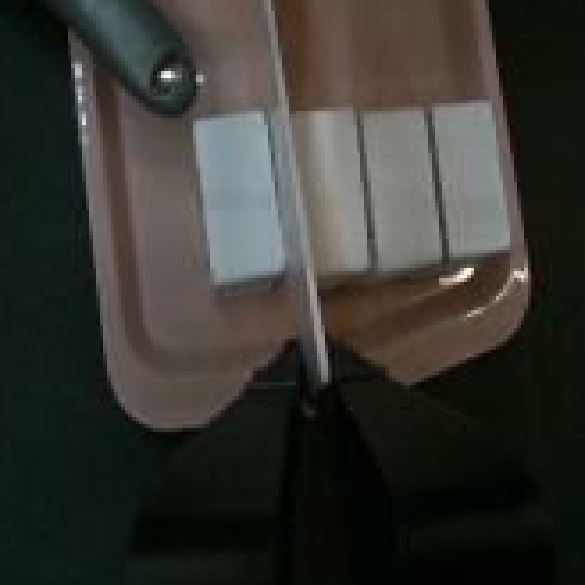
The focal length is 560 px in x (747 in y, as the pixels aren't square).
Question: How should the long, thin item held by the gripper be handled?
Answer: It should be gripped firmly and moved slowly, with its edges treated as potentially sharp.

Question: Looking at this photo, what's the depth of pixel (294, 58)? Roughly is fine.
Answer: 21cm

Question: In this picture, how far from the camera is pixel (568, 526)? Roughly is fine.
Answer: 21cm

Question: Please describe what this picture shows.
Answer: A black gripper holds a long, thin, pale strip over a pinkish tray containing a row of white rectangular blocks, with a dark grey handle-like object at the upper left.

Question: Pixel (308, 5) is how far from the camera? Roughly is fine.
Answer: 21cm

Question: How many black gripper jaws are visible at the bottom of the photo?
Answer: Two jaws.

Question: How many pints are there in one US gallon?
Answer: There are eight pints in one US gallon.

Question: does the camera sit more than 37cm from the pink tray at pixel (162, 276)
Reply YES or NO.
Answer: NO

